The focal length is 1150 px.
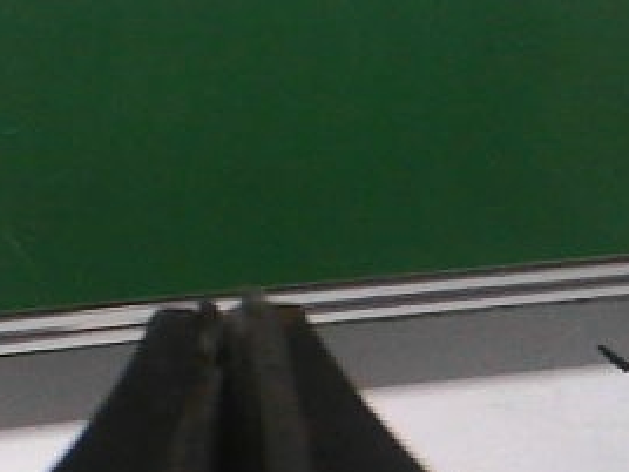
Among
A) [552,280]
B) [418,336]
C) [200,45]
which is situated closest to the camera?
[552,280]

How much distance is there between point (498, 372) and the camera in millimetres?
425

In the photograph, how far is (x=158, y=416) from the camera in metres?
0.096

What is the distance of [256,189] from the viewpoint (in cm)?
36.6

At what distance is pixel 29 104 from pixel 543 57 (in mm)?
187

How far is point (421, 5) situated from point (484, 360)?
0.132m

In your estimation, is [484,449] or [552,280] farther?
[484,449]

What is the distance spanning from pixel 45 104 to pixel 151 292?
0.259ft

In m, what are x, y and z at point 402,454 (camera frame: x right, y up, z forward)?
(0.007, -0.016, 0.091)

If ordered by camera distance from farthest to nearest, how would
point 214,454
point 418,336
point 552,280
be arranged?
point 418,336 > point 552,280 > point 214,454

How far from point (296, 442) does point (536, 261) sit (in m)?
0.286

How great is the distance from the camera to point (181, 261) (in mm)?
345

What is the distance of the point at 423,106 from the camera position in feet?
1.310

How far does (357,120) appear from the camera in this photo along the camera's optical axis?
0.391m

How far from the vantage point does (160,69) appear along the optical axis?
388mm

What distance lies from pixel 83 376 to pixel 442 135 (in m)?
0.147

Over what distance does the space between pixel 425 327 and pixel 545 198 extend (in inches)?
2.91

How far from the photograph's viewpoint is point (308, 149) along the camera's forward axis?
379mm

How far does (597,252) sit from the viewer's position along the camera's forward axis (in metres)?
0.375

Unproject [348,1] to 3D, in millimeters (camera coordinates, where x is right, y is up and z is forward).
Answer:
(13, 87, 425)

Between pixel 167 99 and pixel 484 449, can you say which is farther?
pixel 484 449

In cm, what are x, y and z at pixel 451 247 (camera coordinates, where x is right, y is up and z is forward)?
(4.3, -0.3, 36.6)

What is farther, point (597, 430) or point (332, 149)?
point (597, 430)
